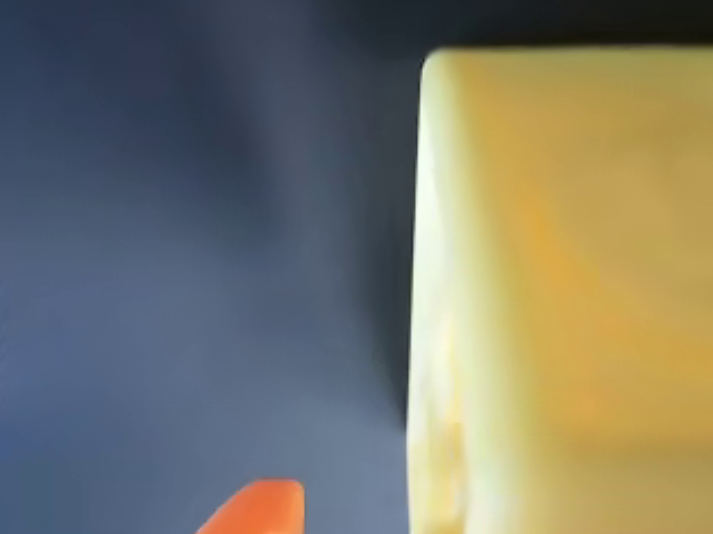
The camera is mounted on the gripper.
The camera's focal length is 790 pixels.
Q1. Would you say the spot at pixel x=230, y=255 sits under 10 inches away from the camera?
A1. Yes

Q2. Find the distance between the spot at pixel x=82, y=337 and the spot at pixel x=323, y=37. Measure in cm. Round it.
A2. Around 9 centimetres, point to point.

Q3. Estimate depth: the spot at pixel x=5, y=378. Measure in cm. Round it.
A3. Looks like 19 centimetres.

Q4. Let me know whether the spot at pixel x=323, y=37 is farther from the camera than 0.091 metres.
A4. Yes

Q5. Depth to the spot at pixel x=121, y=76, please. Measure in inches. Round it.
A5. Approximately 6 inches.

